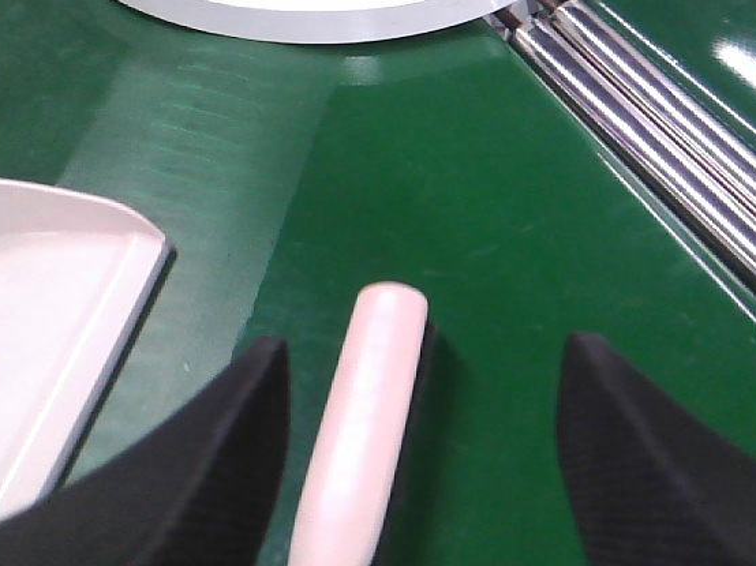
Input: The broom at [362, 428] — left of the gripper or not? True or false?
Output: true
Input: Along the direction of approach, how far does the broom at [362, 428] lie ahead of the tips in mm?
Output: Roughly 150 mm.
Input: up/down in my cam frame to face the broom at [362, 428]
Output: Down in the wrist-cam view.
